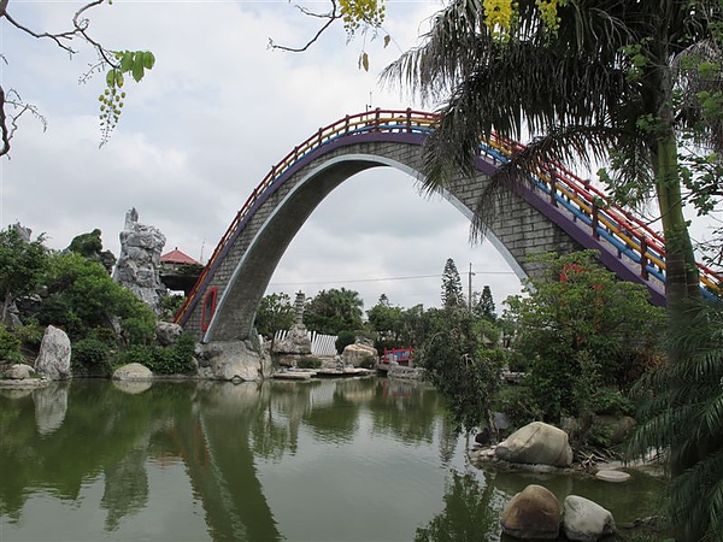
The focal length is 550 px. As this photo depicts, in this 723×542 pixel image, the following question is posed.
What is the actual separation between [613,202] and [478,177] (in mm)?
8642

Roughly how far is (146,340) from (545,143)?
20.0 metres

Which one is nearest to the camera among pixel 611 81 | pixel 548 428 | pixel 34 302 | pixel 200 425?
pixel 611 81

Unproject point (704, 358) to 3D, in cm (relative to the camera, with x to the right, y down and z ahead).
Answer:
(195, 50, 311)

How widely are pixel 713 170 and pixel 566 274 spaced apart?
5110 mm

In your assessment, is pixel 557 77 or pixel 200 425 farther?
pixel 200 425

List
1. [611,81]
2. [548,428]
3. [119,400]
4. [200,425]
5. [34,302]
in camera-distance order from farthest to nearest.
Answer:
1. [34,302]
2. [119,400]
3. [200,425]
4. [548,428]
5. [611,81]

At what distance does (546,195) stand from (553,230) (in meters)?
0.81

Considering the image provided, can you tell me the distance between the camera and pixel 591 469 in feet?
24.0

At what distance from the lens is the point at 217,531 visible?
16.3ft

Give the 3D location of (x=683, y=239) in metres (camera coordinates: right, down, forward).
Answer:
(2.26, -0.22, 3.84)

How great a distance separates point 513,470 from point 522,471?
4.5 inches

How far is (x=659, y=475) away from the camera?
7184 mm

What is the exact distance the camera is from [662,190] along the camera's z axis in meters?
4.12

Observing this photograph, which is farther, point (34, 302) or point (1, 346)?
point (34, 302)

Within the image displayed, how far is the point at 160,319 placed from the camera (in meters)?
28.3

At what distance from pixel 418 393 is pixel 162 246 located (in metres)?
17.7

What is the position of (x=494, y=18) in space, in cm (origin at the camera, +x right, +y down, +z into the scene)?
(71, -135, 292)

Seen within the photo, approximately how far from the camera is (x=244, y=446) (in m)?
8.87

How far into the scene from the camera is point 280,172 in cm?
2136

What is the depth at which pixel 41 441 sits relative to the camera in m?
8.25

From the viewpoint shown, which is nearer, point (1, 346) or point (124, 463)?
point (124, 463)

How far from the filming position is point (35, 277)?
17.8m
